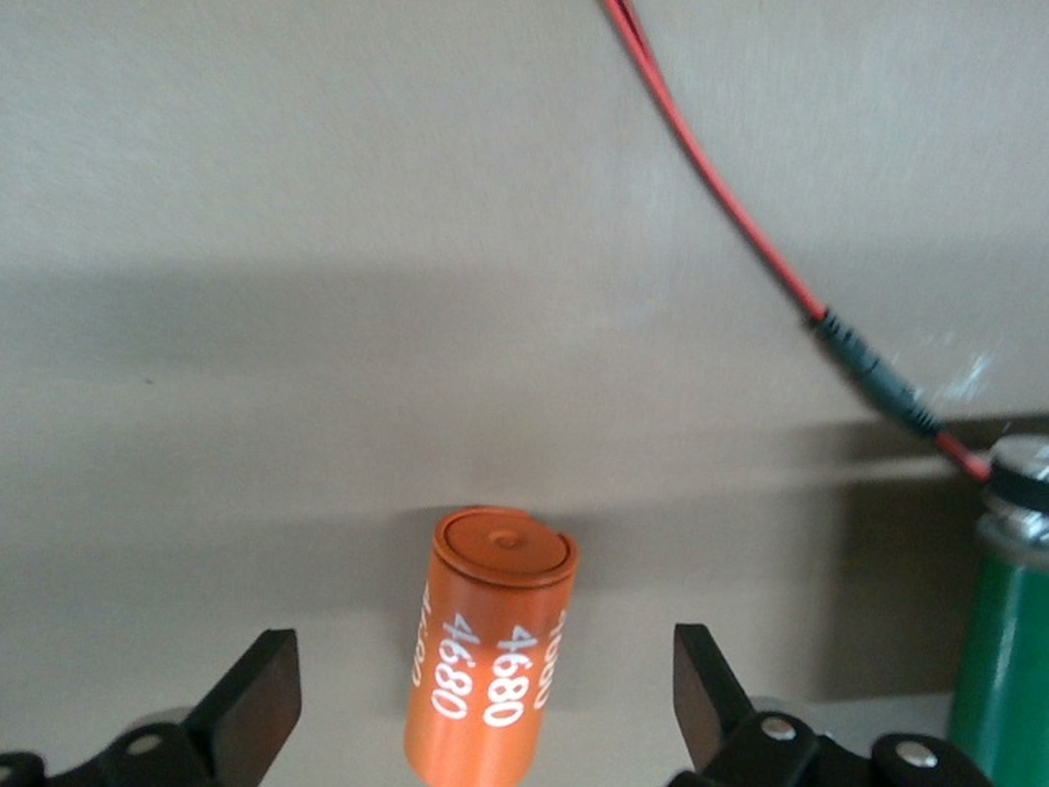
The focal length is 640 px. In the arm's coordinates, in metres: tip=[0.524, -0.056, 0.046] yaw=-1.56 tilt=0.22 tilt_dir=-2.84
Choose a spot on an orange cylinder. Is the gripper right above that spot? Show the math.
Orange cylinder: at (489, 648)
Spot straight below the gripper: (489, 603)
Gap right in the image ~ 0.000 m
Gap up in the image ~ -0.014 m
Image right, in the arm's axes = (cos(yaw), sin(yaw)) = (cos(-1.56), sin(-1.56)) = (0.011, -1.000)
Image up, in the arm's axes = (-sin(yaw), cos(yaw)) = (1.000, 0.011)
Move = gap right * image right + gap up * image up = 0.000 * (0.011, -1.000) + (-0.014) * (1.000, 0.011) = (-0.014, 0.000) m
New position = tip + move = (0.524, -0.056) + (-0.014, 0.000) = (0.510, -0.056) m
Length of the move = sqrt((-0.014)**2 + 0.000**2) = 0.014 m
Lined up (within 0.02 m)? 0.014 < 0.02, so yes
